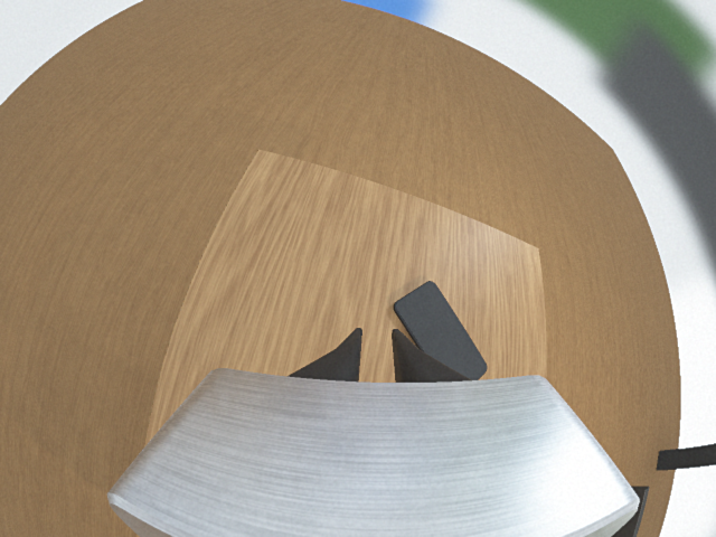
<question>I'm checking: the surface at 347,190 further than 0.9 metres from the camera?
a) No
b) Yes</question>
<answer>a</answer>
